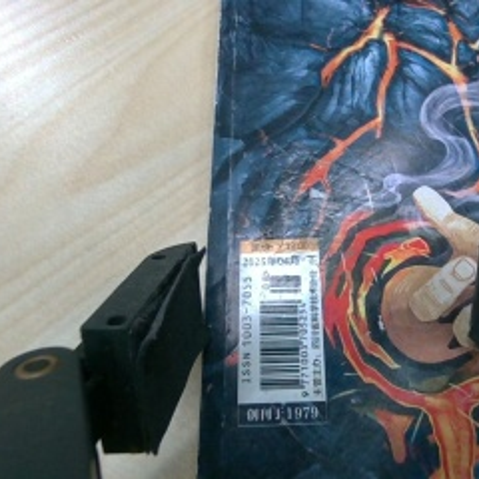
(1) What's the camera's distance to the magazine?
Solution: 114 millimeters
(2) Estimate the barcode label's real width, not how big it looks in the image.
Solution: 18 millimeters
(3) How much is the distance from the barcode label at (280, 334) to the magazine at (442, 150)?
Solution: 64 millimeters
(4) What's the depth to the barcode label?
Solution: 94 millimeters
(5) Length of the barcode label (longest side)?
Solution: 40 millimeters
